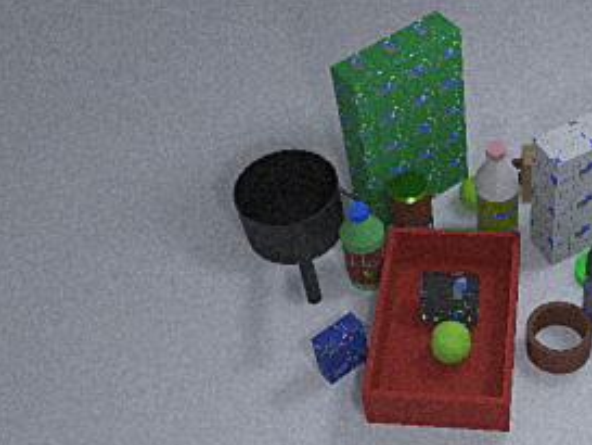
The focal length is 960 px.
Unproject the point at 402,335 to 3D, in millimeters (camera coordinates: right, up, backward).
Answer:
(158, -169, -1420)

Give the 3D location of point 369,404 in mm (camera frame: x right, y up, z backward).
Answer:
(100, -249, -1296)

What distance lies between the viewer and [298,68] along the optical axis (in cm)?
188.0

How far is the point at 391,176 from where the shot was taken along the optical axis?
1500mm

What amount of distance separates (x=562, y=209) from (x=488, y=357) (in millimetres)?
242

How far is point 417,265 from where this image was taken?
4.929 feet

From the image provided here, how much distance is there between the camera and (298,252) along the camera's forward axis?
56.23 inches

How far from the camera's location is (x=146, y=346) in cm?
149.6

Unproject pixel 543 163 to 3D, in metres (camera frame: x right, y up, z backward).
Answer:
(0.350, 0.084, -1.336)

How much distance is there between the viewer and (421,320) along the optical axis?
4.611 ft

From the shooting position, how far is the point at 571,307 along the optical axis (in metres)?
1.345

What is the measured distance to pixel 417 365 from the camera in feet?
4.525

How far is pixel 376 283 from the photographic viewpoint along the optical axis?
1.478 meters
